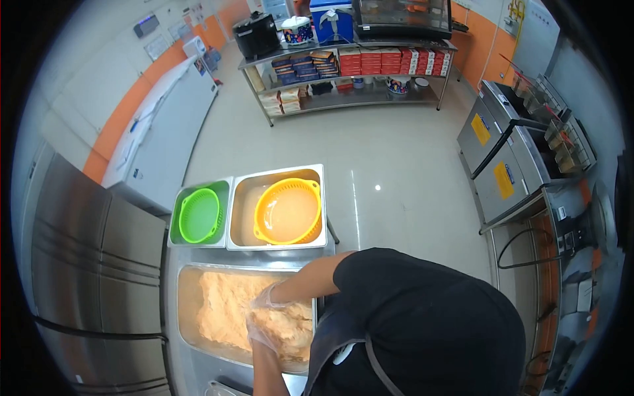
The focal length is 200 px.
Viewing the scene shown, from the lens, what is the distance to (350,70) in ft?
4.964

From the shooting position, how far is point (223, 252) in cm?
64.1

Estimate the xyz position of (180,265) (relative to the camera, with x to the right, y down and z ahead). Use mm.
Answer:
(-571, 260, 641)

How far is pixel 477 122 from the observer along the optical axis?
114.0cm

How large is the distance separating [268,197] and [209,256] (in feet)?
1.039

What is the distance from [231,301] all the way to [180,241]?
310 mm

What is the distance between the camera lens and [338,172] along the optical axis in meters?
1.769

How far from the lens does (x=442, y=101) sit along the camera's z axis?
5.764 feet

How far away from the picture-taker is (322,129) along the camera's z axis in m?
2.037

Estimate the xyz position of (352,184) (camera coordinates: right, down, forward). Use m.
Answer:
(0.281, -0.150, 1.816)

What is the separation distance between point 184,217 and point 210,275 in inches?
9.80

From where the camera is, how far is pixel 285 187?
65.6 cm

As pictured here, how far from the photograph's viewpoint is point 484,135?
1084mm

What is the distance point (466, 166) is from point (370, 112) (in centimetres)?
115.9

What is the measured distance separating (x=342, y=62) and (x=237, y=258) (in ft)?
5.548

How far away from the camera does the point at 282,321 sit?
494mm

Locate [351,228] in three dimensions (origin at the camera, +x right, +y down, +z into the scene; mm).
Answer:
(240, 227, 1639)

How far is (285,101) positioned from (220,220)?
1.595m
